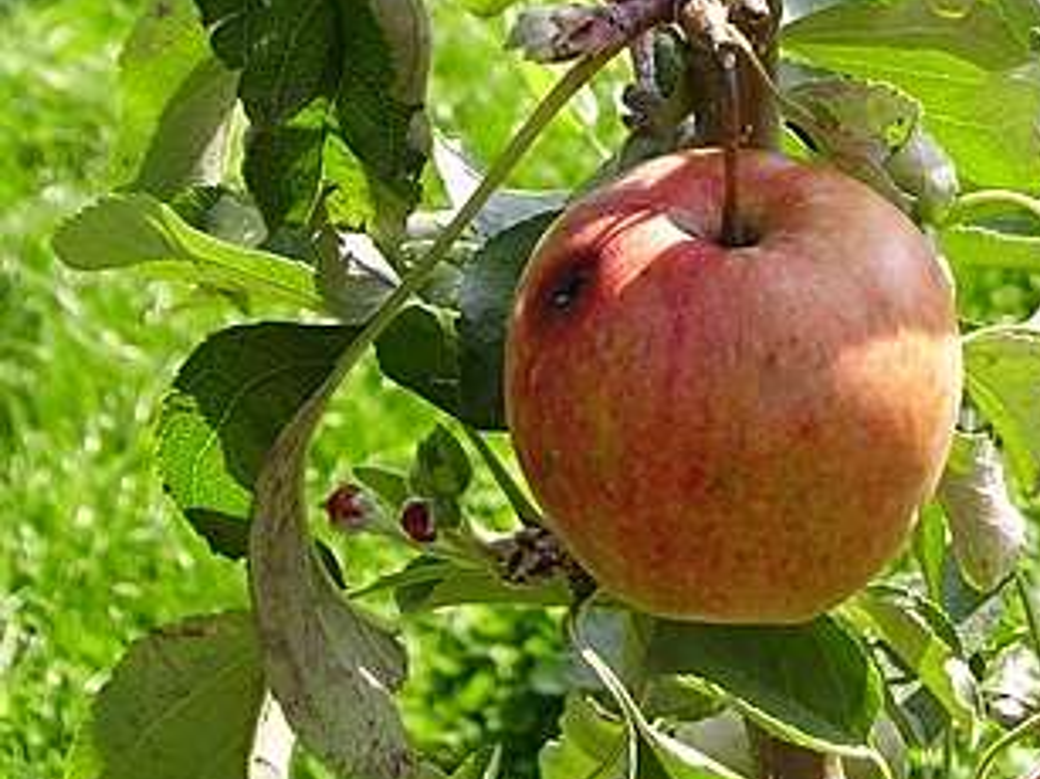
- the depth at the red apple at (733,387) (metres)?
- about 0.748 metres
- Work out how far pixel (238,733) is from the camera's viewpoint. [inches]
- about 34.5 inches
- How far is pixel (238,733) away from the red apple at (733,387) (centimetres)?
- about 17.5 centimetres
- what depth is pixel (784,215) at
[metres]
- about 0.775 metres
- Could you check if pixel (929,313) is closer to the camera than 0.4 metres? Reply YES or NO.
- NO
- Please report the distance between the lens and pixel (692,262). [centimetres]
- about 75.1 centimetres
